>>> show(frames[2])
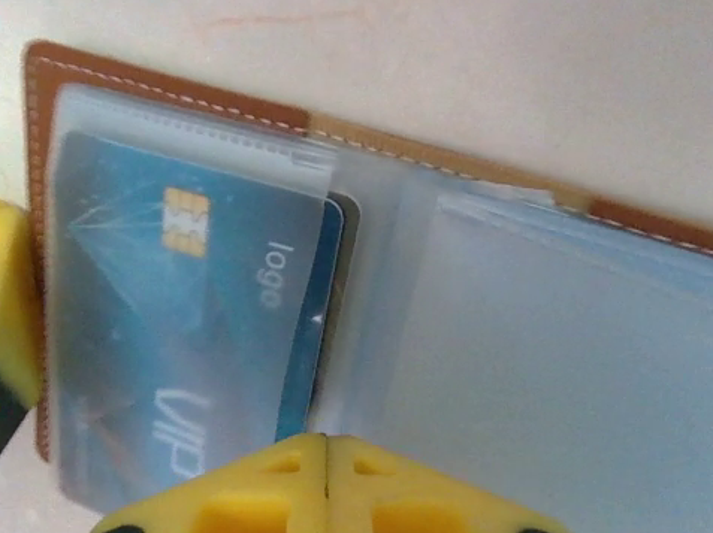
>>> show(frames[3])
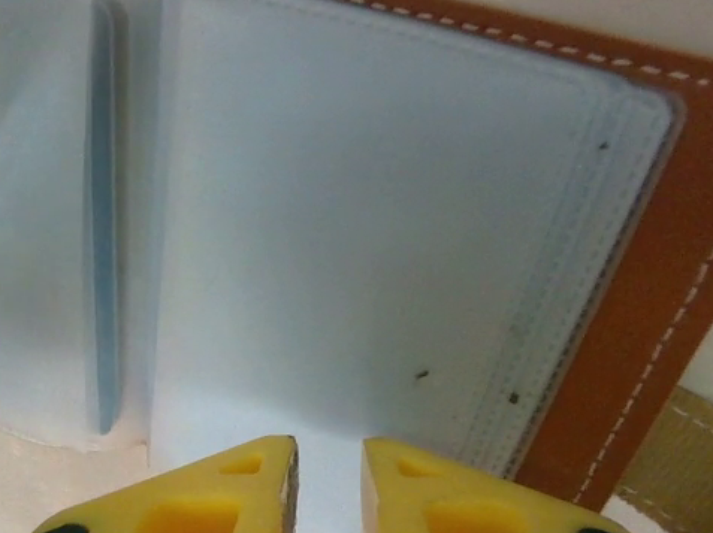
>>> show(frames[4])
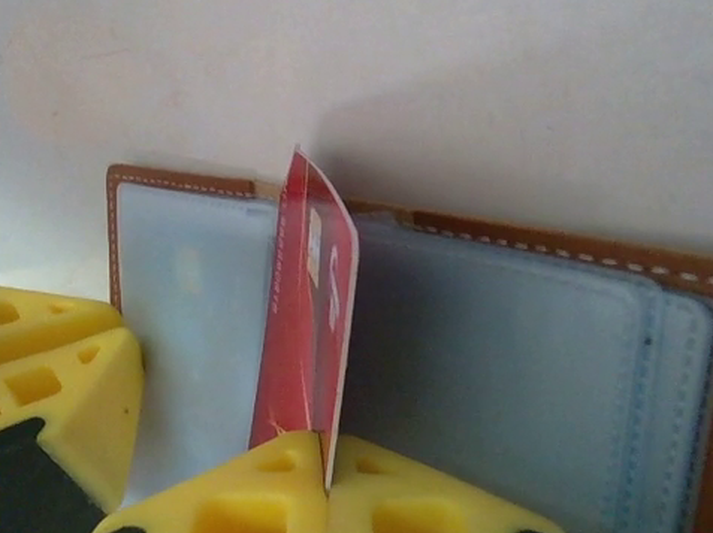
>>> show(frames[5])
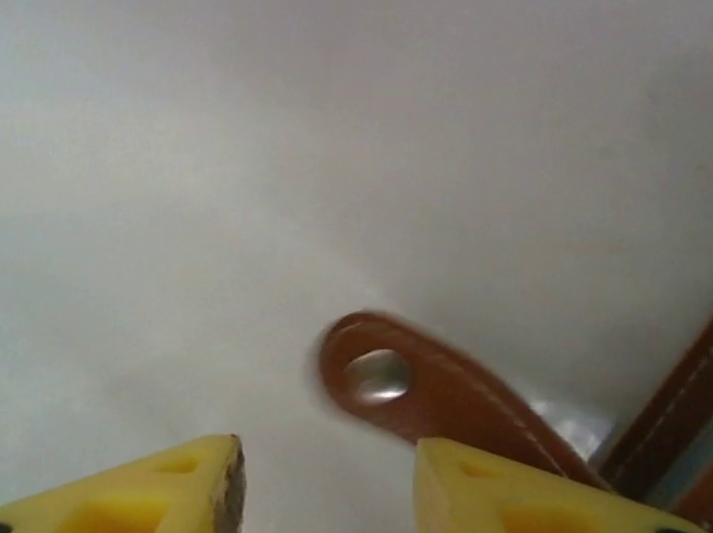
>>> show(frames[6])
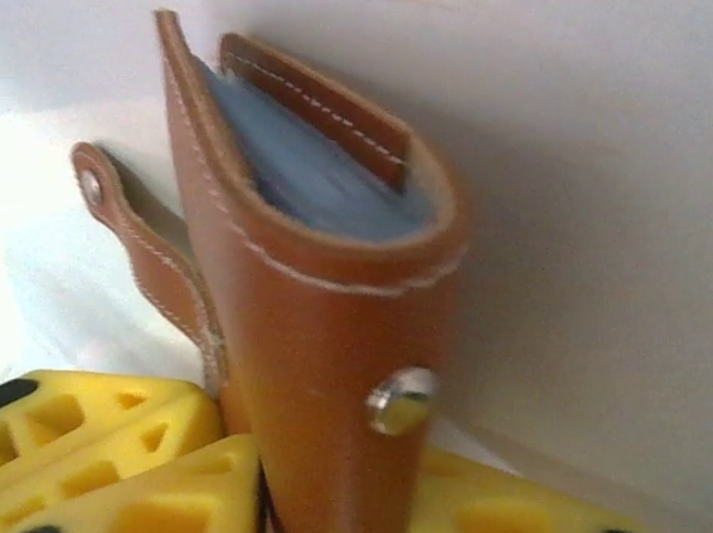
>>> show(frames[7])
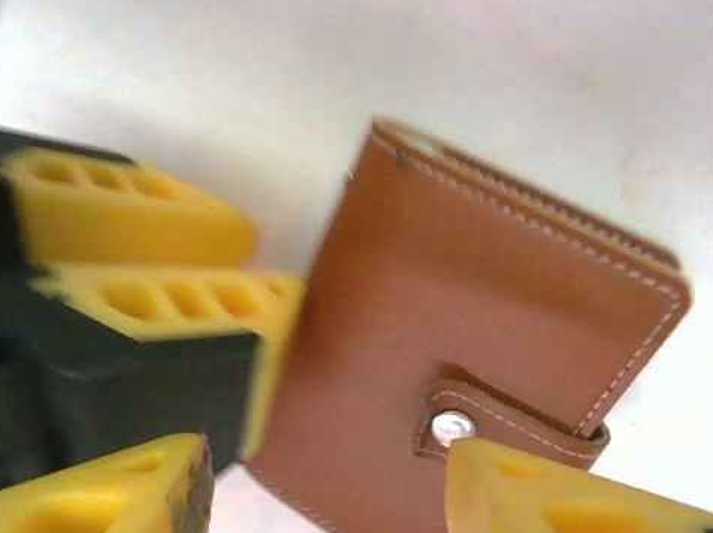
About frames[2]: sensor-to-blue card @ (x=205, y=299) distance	10.0 centimeters
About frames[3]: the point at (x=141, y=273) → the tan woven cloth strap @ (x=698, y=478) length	9.3 centimeters
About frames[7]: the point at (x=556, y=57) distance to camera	12.9 centimeters
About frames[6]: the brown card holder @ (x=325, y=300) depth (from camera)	5.1 centimeters
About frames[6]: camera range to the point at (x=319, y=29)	9.0 centimeters
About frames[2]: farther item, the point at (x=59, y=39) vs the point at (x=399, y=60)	the point at (x=59, y=39)
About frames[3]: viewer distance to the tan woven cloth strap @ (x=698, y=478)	8.5 centimeters
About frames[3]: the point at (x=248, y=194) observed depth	8.6 centimeters
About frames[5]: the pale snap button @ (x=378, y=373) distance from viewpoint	10.9 centimeters
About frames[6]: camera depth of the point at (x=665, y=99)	6.5 centimeters
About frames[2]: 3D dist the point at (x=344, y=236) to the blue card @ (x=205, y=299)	2.7 centimeters
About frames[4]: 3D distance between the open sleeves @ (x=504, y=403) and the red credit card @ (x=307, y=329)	3.3 centimeters
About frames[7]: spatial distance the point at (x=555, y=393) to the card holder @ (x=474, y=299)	2.7 centimeters
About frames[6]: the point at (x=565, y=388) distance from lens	8.5 centimeters
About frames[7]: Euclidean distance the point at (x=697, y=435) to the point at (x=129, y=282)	13.1 centimeters
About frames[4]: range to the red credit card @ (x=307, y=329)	9.8 centimeters
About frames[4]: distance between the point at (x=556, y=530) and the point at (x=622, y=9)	6.3 centimeters
